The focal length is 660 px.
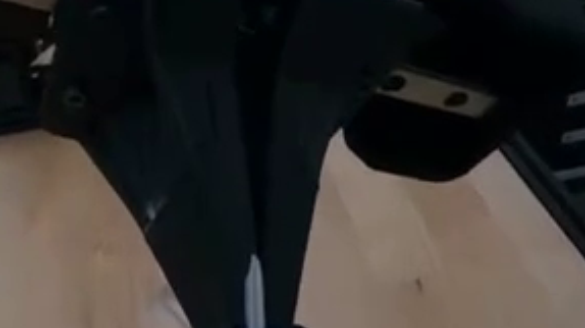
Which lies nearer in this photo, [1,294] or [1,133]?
[1,294]

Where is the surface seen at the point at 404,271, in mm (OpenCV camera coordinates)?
(66, 65, 403)

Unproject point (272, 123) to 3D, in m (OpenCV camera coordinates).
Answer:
(-0.004, -0.008, 0.132)

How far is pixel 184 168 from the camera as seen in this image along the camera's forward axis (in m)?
0.126

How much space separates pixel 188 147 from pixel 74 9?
0.037 m

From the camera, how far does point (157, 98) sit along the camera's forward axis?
137 millimetres

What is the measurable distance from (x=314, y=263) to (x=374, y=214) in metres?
0.058

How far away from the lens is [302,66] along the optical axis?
141 millimetres

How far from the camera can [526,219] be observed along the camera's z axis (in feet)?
1.422

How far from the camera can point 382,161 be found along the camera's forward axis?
0.202 m

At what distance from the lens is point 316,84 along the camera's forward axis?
143mm

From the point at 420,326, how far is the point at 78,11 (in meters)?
0.289

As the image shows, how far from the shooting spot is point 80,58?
0.139 m

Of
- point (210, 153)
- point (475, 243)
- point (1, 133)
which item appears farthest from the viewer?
point (1, 133)

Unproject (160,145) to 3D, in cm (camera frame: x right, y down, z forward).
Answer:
(-2.8, -0.4, 13.6)

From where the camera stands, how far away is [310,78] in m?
0.142

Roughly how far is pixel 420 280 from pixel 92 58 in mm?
297

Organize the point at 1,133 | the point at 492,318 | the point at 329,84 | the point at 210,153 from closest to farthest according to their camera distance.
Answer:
1. the point at 210,153
2. the point at 329,84
3. the point at 492,318
4. the point at 1,133

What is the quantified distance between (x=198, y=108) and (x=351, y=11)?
4.1 centimetres

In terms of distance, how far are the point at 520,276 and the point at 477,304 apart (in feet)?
0.112

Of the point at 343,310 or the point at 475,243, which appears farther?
the point at 475,243

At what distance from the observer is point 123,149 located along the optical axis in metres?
0.147
